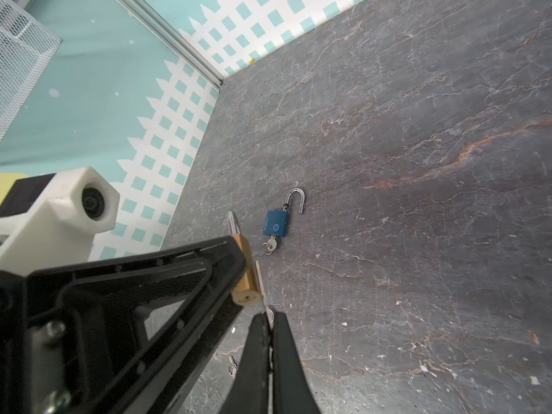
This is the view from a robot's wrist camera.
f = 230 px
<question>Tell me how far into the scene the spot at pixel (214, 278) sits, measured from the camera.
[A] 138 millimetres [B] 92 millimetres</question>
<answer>[B]</answer>
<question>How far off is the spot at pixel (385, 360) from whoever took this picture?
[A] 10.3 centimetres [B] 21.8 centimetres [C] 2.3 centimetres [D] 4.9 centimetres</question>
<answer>[B]</answer>
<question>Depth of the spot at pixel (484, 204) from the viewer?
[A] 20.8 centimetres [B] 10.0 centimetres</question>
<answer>[A]</answer>
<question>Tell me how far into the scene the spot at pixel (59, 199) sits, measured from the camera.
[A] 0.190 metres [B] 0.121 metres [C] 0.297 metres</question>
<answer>[B]</answer>
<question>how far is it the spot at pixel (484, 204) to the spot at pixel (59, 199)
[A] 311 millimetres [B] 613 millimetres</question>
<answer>[A]</answer>
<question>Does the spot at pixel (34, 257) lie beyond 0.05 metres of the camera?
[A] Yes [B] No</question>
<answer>[A]</answer>
